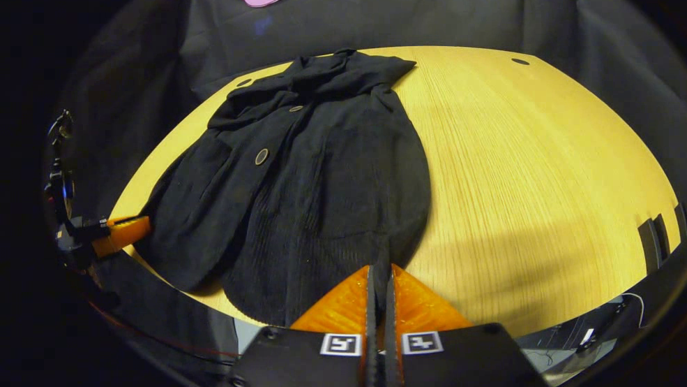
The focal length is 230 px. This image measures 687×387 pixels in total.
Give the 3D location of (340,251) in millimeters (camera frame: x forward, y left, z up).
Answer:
(158, 3, -46)

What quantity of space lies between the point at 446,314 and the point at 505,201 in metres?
0.127

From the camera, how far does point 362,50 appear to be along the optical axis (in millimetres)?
591

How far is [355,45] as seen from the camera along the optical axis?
72.7cm

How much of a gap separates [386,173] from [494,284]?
0.434ft

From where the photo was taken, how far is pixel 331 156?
224 millimetres

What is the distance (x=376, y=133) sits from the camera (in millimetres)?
234

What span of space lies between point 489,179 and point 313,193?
15.6 centimetres

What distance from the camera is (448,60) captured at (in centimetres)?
41.4

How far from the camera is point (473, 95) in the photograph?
0.282 metres

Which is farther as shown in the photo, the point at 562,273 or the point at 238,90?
the point at 238,90

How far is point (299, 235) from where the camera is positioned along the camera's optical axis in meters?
0.167

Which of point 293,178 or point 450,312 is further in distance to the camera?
point 293,178

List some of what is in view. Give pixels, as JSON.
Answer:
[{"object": "dark bracket", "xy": [652, 239]}]

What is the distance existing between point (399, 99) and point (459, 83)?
145 millimetres

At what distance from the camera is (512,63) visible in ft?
1.257

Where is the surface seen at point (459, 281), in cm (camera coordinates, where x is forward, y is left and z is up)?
(12.7, -7.4, -6.6)

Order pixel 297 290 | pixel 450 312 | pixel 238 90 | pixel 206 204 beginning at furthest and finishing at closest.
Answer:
1. pixel 238 90
2. pixel 206 204
3. pixel 297 290
4. pixel 450 312
